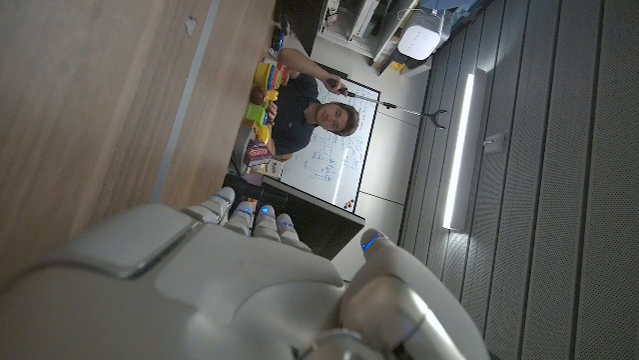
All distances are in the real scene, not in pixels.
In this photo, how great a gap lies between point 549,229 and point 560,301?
0.343 m

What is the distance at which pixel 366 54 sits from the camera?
202.6cm

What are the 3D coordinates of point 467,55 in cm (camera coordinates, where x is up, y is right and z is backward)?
(102.3, 130.2, -188.8)

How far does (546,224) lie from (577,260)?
0.213 metres

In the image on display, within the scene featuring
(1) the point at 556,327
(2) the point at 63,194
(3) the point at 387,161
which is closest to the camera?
(2) the point at 63,194

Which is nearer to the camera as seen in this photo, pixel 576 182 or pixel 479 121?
pixel 576 182

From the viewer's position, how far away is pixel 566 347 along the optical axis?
1.052m

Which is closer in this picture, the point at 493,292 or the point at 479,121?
the point at 493,292

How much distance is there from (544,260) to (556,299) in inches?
7.25

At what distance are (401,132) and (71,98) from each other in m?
2.510

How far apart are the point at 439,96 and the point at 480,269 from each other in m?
1.419

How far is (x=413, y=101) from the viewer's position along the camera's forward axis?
2.191 metres

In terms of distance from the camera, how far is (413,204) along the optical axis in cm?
245.0

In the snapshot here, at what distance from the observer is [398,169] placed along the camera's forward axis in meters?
2.354

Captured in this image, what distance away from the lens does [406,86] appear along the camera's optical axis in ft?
7.117

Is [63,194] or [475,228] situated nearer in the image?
[63,194]

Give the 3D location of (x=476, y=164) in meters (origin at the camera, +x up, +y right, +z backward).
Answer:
(0.156, 1.309, -1.792)

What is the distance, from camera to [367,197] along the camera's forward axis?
2.294 m

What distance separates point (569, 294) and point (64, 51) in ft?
5.797

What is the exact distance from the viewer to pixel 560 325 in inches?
42.90

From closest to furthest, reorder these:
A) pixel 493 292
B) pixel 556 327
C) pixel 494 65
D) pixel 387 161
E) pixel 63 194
pixel 63 194 → pixel 556 327 → pixel 493 292 → pixel 494 65 → pixel 387 161

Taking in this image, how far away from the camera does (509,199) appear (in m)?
1.487

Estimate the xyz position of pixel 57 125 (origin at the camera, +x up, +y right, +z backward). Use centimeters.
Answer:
(2.3, -10.6, -9.1)
